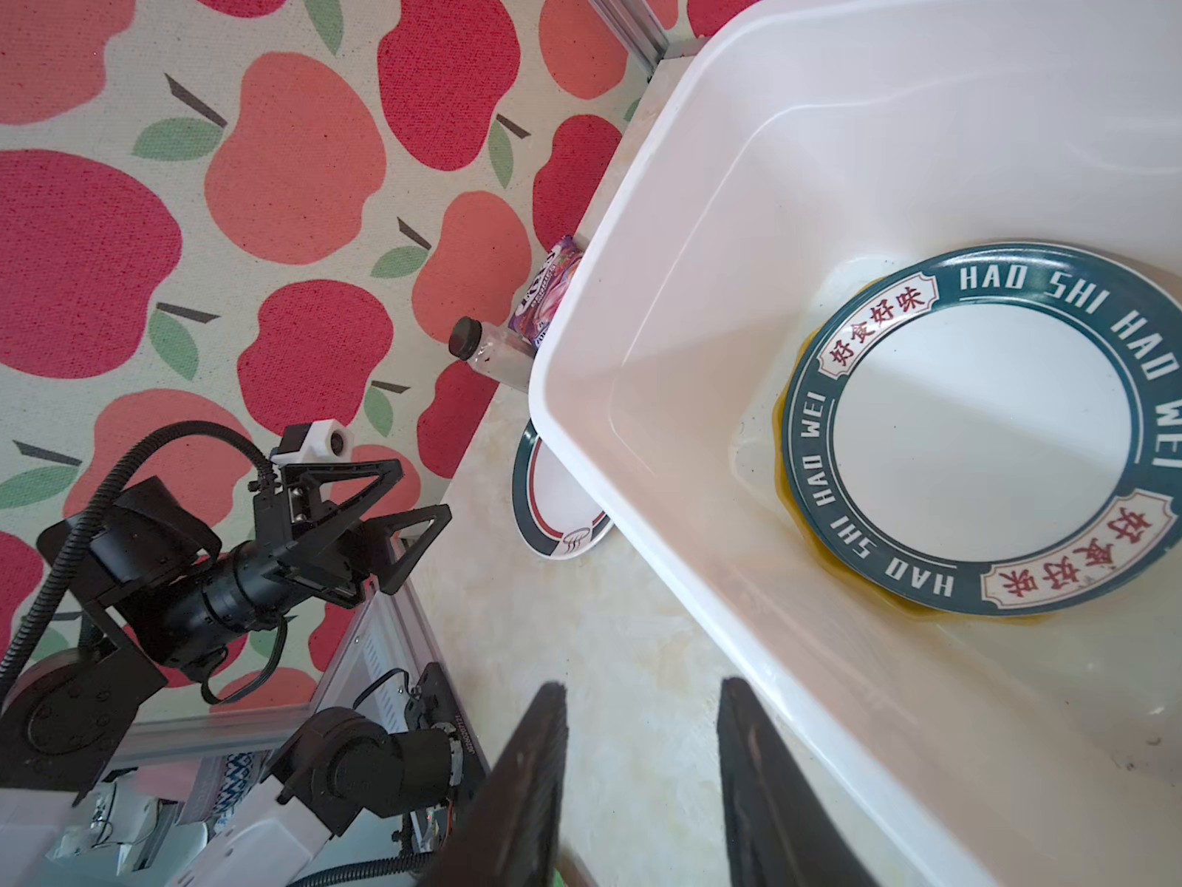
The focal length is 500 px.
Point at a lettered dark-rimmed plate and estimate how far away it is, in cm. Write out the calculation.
Position in the image: (1004, 426)
Opposite edges: (950, 252), (1060, 608)
Size in pixels = √((1060 - 950)² + (608 - 252)²) = 373 px
Real size ≈ 17.4 cm
Depth = focal length · real size / size in pixels = 500 · 17.4 / 373 = 23.3 cm
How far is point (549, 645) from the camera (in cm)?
45.3
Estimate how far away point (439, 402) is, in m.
0.675
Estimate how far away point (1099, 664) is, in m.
0.228
